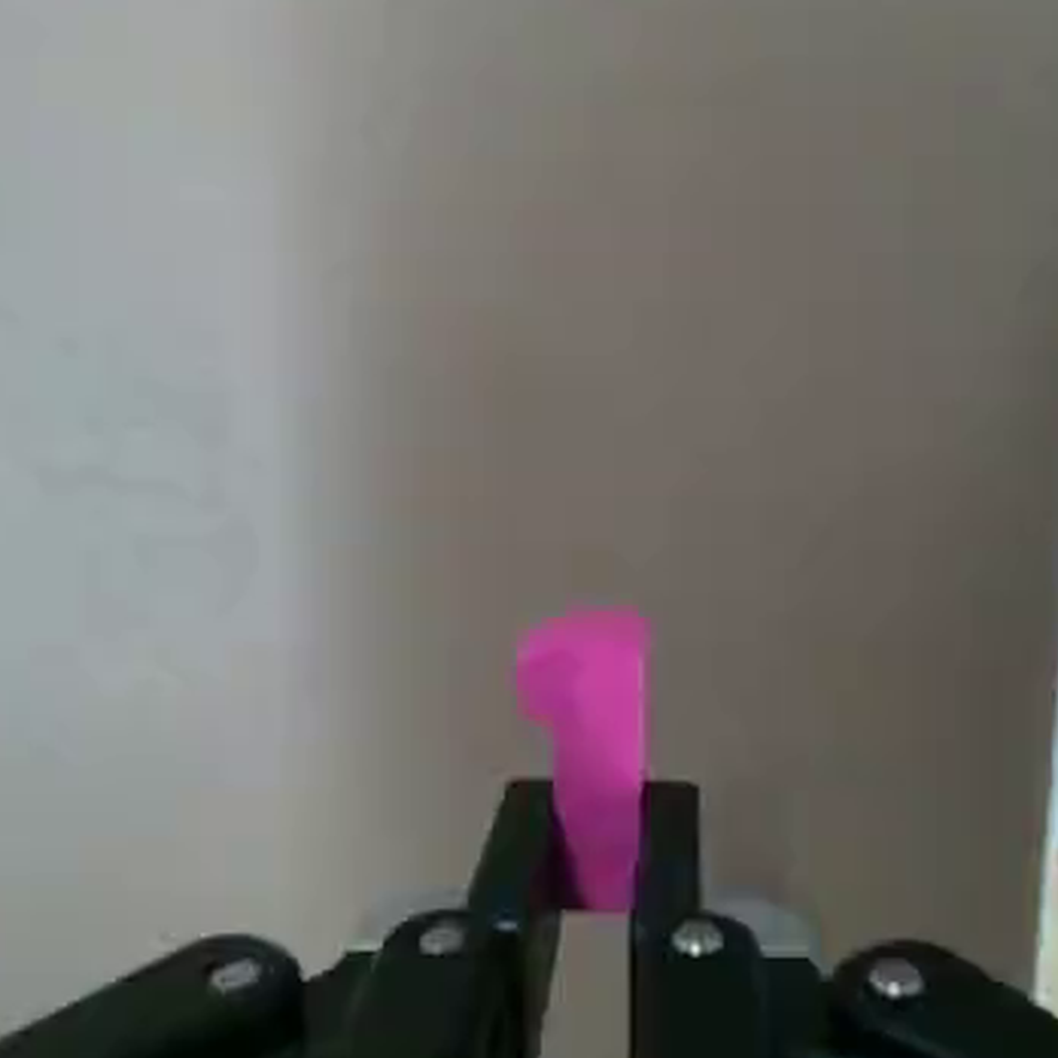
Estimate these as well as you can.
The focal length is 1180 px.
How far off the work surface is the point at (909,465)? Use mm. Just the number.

0

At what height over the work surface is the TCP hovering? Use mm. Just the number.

85

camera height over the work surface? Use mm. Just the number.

230

